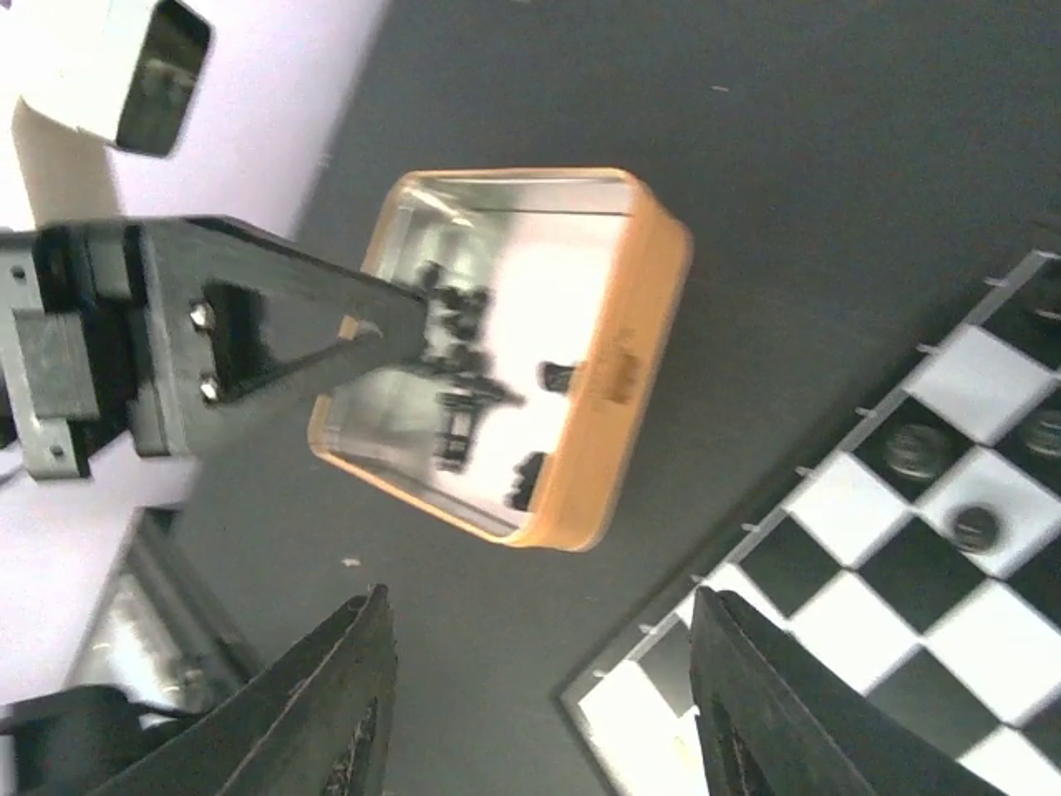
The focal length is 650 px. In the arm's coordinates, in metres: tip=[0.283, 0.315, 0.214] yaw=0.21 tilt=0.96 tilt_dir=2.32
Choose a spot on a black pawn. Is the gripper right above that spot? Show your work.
Black pawn: at (973, 526)
Where the gripper would land: (843, 618)
Gap right in the image ~ 0.046 m
Gap up in the image ~ 0.029 m
Image right, in the arm's axes = (cos(yaw), sin(yaw)) = (cos(0.21), sin(0.21)) = (0.978, 0.208)
Image up, in the arm's axes = (-sin(yaw), cos(yaw)) = (-0.208, 0.978)
Move = gap right * image right + gap up * image up = 0.046 * (0.978, 0.208) + 0.029 * (-0.208, 0.978) = (0.039, 0.038) m
Goal = tip + move = (0.283, 0.315) + (0.039, 0.038) = (0.322, 0.353) m
Distance to move = sqrt(0.039**2 + 0.038**2) = 0.054 m
Lined up (within 0.02 m)? 0.054 >= 0.02, so no
